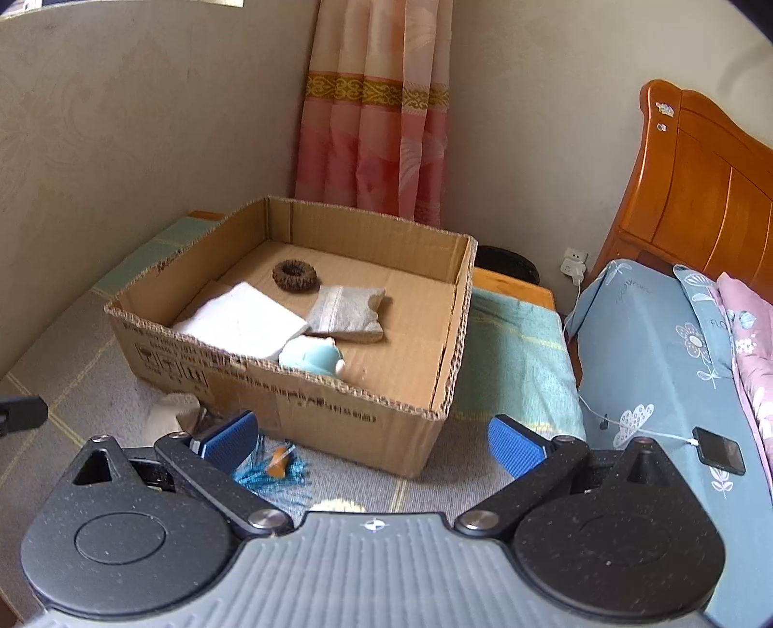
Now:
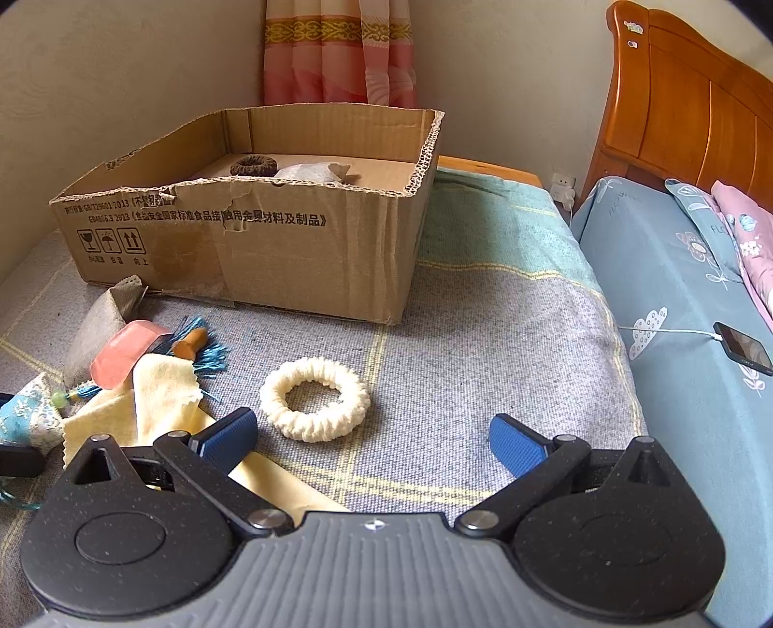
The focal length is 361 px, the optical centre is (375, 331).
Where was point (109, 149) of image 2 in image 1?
[147, 204]
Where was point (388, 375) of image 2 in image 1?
hidden
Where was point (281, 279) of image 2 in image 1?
[331, 440]
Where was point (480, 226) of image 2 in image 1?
[492, 368]
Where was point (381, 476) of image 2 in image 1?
hidden
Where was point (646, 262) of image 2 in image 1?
[642, 357]
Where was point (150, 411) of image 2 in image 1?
hidden
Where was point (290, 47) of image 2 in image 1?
[330, 103]
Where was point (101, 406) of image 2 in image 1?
hidden
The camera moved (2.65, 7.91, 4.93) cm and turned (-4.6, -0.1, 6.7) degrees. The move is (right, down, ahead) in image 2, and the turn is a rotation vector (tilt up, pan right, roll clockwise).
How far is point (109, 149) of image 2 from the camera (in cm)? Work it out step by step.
Same point in image 1: (147, 204)
Lens distortion: too large to triangulate
Estimated depth ≈ 34.7 cm
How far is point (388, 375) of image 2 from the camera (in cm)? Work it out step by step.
Same point in image 1: hidden, so can't triangulate
Estimated depth ≈ 17.0 cm
